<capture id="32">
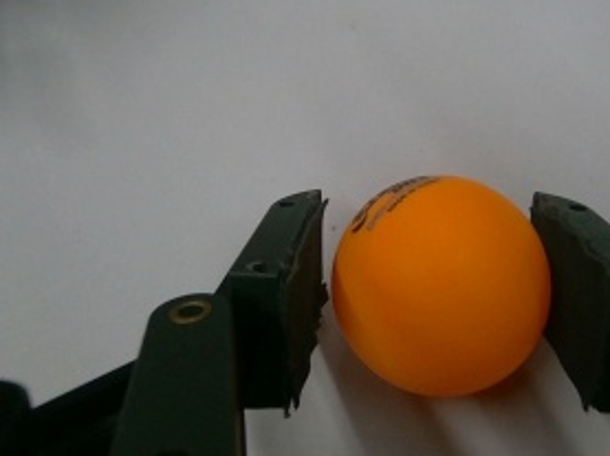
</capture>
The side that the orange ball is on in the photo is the right.
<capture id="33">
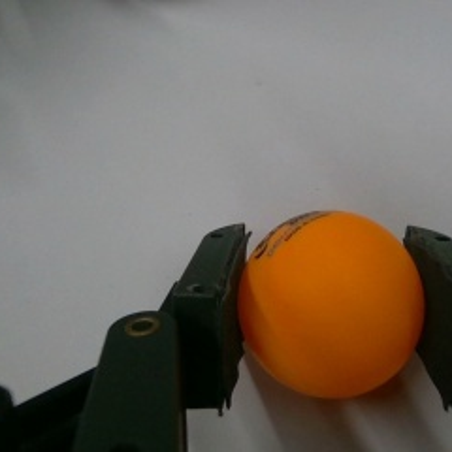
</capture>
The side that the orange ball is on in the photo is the right.
